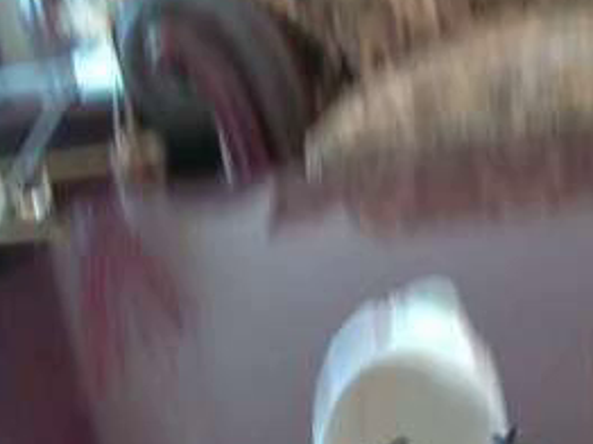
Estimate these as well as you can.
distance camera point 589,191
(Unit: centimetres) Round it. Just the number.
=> 62
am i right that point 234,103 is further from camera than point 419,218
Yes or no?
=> yes
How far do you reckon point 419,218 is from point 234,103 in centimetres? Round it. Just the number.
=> 66
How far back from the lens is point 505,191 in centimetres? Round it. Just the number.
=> 66
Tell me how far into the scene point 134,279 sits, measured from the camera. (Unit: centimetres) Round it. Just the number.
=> 68
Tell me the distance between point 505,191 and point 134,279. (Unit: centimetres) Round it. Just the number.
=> 34
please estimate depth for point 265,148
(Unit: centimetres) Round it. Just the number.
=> 127
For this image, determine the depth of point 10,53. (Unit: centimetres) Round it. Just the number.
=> 256
